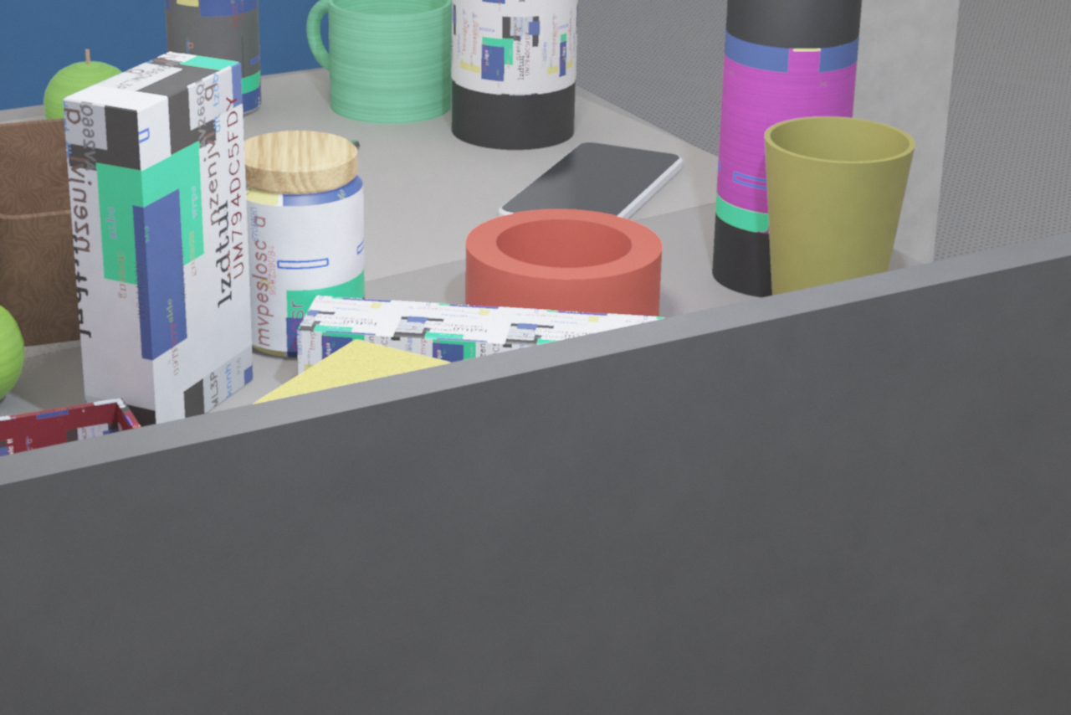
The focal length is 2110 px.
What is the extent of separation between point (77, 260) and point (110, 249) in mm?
22

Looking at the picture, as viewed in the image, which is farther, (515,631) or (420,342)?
(420,342)

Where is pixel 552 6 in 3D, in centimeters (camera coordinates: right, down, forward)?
(1.2, -23.9, 144.1)

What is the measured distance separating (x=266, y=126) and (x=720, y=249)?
0.417 meters

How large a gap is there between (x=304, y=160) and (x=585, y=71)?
289.9cm

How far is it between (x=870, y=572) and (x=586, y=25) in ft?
11.334

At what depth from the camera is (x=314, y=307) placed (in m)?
1.107

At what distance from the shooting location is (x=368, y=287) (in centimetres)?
123.8

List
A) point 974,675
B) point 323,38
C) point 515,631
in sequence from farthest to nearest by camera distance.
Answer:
point 323,38 > point 974,675 > point 515,631

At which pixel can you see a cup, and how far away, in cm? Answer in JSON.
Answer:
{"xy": [833, 198], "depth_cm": 112.4}

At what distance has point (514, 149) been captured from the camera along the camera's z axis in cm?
147.4

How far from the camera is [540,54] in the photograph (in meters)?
1.450

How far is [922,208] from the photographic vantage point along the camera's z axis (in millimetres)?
2829

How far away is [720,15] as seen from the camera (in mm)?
4362

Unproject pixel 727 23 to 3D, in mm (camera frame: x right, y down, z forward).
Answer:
(109, -190, 1200)

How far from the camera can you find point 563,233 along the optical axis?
3.982 ft

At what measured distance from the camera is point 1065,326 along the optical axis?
2.970 ft

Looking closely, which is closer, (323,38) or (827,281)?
(827,281)
